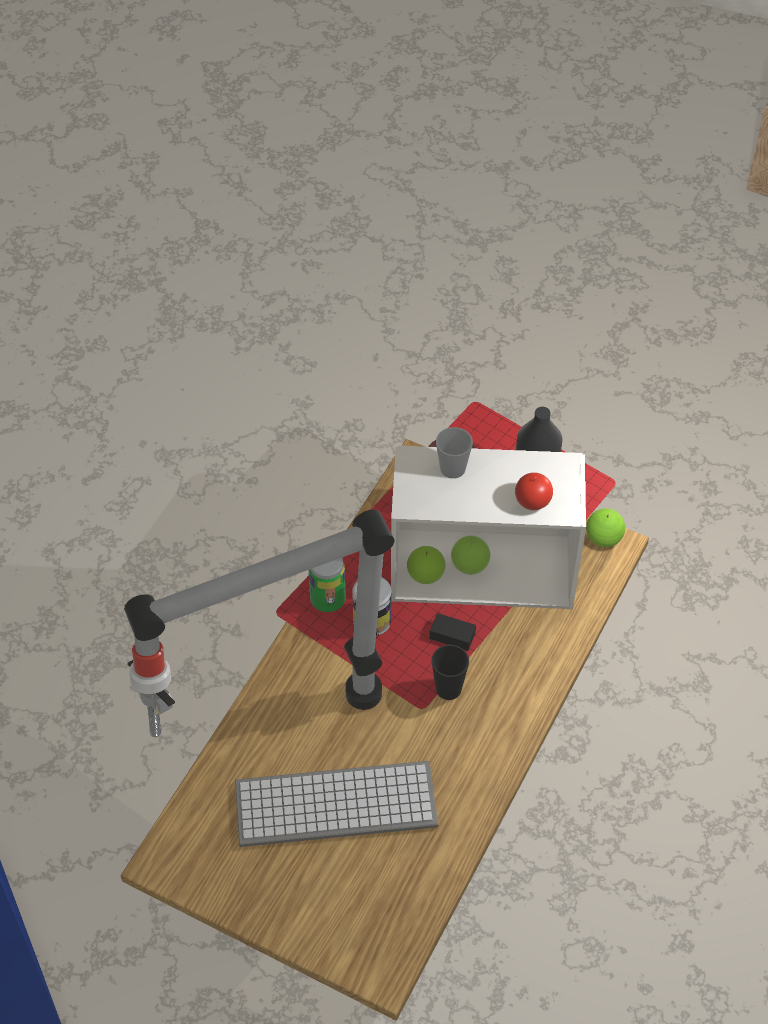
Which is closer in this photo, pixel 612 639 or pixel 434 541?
pixel 434 541

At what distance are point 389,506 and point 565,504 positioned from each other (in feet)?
1.543

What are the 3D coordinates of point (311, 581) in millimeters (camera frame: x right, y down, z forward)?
(-139, 133, 3367)

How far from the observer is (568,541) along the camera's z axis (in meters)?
3.511

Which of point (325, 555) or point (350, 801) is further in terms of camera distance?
point (350, 801)

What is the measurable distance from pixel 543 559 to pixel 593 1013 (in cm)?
101.2

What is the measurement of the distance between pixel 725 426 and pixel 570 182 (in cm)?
99.7

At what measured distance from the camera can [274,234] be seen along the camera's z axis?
5103 millimetres

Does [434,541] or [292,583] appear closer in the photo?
[434,541]

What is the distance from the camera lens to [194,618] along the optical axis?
432.6cm

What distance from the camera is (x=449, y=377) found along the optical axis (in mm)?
4783

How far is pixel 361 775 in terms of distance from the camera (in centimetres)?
320.6

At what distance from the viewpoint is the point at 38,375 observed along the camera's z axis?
188.49 inches

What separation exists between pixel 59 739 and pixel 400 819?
1256 millimetres

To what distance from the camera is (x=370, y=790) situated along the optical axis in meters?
3.188

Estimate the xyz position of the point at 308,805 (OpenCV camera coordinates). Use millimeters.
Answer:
(-136, 530, 3170)

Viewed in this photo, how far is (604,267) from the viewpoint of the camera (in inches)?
197.83
